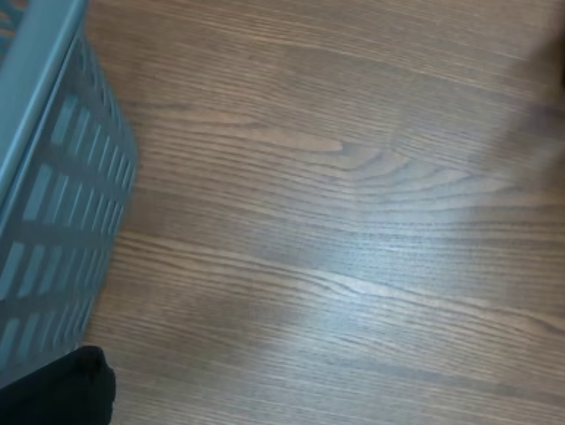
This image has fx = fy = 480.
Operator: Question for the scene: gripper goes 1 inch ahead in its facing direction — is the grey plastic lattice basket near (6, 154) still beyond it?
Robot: Yes
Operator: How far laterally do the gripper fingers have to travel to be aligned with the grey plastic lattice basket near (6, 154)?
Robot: 11.4 centimeters left
